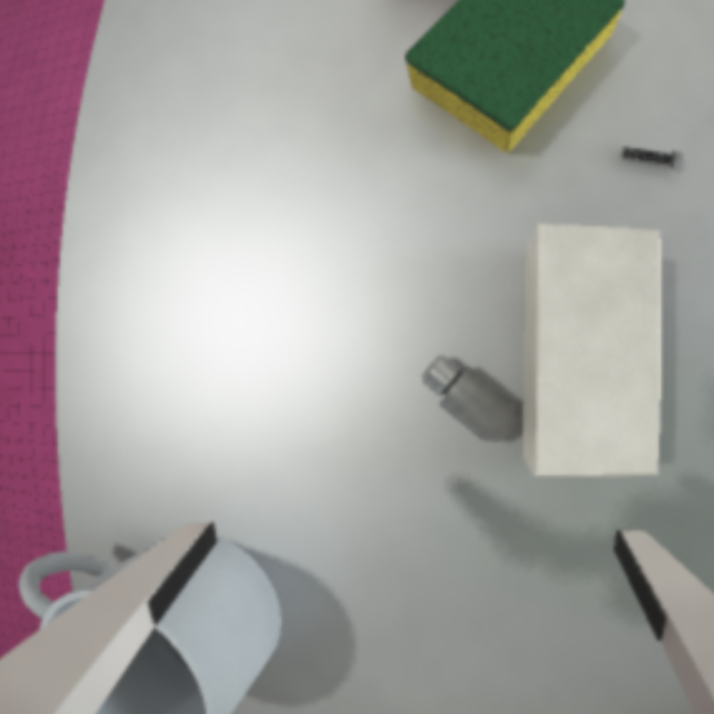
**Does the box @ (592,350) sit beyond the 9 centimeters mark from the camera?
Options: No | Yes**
Yes

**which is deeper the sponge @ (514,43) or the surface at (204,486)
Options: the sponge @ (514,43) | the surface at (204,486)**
the surface at (204,486)

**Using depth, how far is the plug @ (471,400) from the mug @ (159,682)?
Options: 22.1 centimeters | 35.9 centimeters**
22.1 centimeters

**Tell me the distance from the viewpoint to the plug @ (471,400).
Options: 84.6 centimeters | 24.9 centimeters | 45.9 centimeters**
24.9 centimeters

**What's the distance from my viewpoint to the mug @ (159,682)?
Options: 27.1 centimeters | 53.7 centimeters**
27.1 centimeters

